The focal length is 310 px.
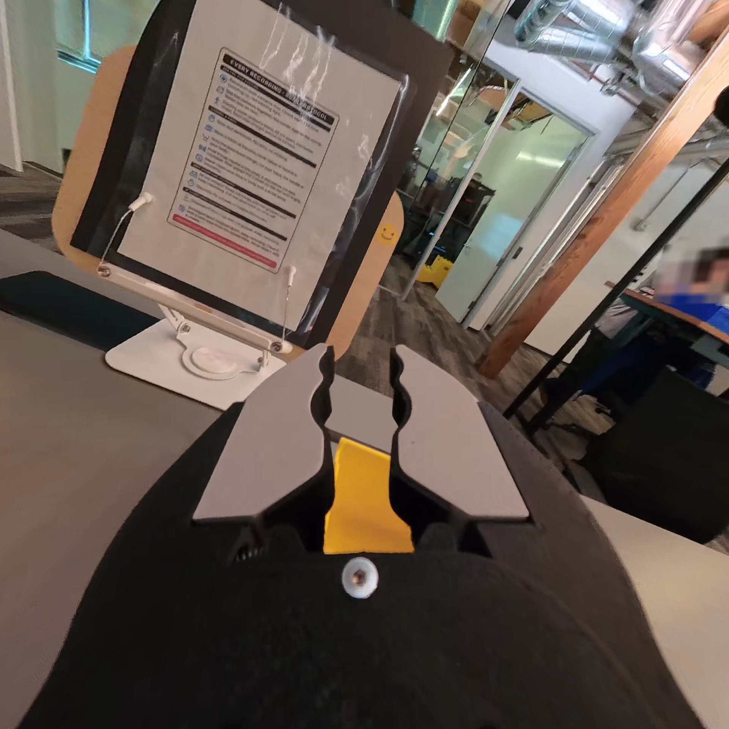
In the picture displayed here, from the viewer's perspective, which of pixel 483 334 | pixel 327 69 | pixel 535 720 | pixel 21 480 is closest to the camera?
pixel 535 720

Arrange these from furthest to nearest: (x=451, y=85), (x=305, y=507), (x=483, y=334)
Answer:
1. (x=483, y=334)
2. (x=451, y=85)
3. (x=305, y=507)

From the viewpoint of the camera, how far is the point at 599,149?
3186mm

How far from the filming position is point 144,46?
0.298 m

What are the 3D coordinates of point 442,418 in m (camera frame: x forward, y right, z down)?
(0.088, 0.023, 0.016)

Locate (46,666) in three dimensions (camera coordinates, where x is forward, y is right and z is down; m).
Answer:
(0.199, -0.207, 0.197)

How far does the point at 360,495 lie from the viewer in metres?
0.367

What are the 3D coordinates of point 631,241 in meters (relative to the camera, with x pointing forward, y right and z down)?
(4.133, 3.615, -1.665)

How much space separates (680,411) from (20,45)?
4363 millimetres

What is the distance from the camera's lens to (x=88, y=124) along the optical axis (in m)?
0.310

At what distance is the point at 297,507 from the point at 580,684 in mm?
53

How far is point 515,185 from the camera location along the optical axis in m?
4.017

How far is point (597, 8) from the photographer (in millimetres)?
2191

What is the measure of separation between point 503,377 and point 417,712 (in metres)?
3.556

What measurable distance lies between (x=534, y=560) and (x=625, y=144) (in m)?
4.784

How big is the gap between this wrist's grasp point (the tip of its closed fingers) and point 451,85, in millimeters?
4581

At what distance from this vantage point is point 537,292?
2661 mm

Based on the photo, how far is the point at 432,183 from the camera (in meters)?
3.957

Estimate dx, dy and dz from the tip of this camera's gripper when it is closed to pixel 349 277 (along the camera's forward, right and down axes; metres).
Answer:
(0.218, -0.017, -0.096)

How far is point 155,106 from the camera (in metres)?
0.309

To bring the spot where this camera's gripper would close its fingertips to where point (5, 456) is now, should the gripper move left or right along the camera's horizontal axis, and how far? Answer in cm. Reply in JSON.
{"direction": "left", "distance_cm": 32.4}

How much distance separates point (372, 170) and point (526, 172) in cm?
464.8

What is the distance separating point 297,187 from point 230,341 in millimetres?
306

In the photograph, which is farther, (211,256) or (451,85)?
(451,85)

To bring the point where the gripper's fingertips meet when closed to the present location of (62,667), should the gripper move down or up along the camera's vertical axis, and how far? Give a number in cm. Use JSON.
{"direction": "down", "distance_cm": 5.1}

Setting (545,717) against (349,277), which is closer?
(545,717)

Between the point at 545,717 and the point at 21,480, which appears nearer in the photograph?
the point at 545,717
